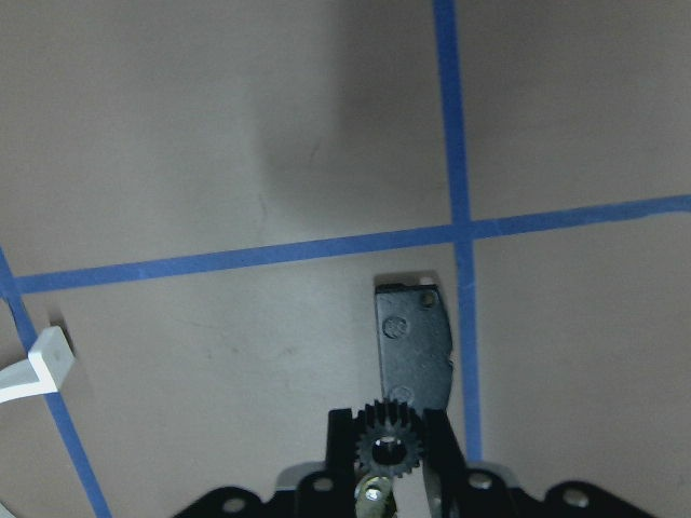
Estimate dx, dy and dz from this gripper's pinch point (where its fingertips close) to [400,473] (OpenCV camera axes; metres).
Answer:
(0.004, 0.009, -0.003)

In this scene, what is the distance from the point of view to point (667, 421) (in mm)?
317

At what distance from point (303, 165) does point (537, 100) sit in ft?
0.382

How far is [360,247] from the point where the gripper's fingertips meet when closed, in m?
0.122

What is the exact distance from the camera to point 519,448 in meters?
0.319

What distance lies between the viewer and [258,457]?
1.020ft

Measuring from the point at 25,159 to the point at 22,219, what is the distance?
0.031 meters

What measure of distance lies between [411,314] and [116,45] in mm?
192

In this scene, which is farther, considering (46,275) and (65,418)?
(65,418)

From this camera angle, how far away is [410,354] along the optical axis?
0.910ft

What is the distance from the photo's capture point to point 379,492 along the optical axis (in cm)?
30.0

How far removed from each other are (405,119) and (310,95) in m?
0.046

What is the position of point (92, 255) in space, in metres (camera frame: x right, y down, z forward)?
(-0.132, -0.003, 0.258)

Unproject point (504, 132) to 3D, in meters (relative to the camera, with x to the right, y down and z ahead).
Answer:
(0.076, -0.063, 0.245)

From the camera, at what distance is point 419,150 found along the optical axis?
0.246 metres

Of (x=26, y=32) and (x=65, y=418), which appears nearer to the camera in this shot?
(x=26, y=32)

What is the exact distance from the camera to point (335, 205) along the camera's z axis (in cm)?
25.4

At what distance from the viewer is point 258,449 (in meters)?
0.309

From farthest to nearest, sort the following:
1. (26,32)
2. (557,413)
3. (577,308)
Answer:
(557,413), (577,308), (26,32)

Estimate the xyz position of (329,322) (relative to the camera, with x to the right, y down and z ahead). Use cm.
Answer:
(-1.0, 3.4, 27.9)

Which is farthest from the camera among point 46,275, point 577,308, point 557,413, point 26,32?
point 557,413

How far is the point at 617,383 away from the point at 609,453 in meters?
0.055

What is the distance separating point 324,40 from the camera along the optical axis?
226 millimetres

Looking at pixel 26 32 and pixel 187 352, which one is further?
pixel 187 352

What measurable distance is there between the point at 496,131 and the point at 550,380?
0.154m

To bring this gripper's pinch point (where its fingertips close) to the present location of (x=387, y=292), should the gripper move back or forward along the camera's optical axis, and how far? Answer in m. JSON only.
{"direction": "forward", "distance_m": 0.104}

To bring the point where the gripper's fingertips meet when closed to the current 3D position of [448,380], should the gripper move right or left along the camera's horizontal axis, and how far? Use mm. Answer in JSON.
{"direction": "right", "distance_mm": 45}
